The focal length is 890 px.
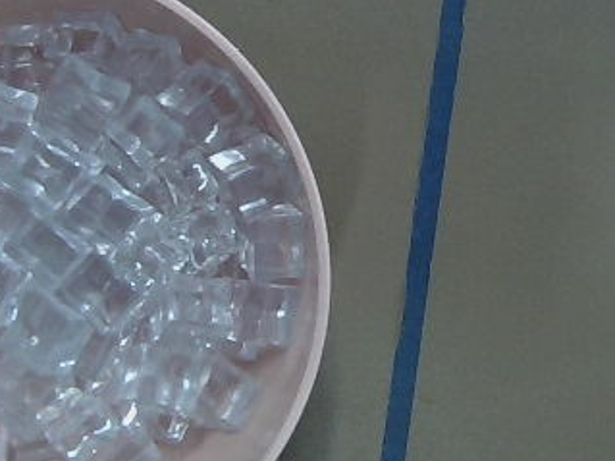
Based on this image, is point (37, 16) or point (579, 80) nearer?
point (37, 16)

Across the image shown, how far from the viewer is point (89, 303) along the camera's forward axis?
1.083 ft

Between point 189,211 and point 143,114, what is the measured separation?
0.038m

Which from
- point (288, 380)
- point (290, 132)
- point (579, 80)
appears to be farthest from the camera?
point (579, 80)

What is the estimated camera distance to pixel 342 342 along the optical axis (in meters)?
0.375

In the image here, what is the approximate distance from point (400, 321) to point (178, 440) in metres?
0.098

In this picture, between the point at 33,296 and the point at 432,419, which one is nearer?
the point at 33,296

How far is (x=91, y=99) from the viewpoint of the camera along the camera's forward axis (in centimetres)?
32.1

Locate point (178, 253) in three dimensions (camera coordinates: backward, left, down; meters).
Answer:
(-0.326, 0.045, 0.008)

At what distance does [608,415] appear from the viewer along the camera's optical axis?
36.5 centimetres

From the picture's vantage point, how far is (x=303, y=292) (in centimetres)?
32.0

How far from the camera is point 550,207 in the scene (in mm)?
359

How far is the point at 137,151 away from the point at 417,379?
147 mm

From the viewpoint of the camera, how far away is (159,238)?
325 millimetres

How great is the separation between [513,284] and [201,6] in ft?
0.566

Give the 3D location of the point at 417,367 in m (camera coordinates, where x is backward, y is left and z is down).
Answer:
(-0.373, -0.046, 0.056)

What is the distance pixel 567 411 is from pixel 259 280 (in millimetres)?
143

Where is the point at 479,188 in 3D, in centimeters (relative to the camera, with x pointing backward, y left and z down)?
(-36.2, -7.0, -1.7)

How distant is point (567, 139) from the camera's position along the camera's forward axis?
35.5cm

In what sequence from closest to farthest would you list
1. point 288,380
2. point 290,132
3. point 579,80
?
point 290,132
point 288,380
point 579,80

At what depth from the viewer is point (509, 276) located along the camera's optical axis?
0.364m

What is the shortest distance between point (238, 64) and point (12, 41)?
0.101m

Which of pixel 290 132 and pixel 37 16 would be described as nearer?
pixel 290 132
